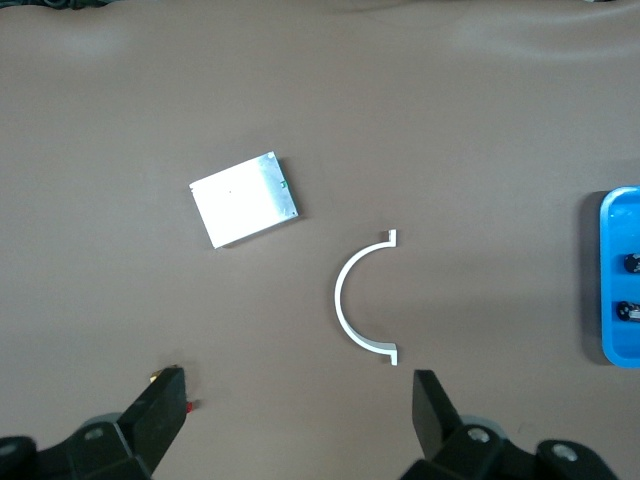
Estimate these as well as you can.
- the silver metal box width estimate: 13 cm
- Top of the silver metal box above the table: 4 cm
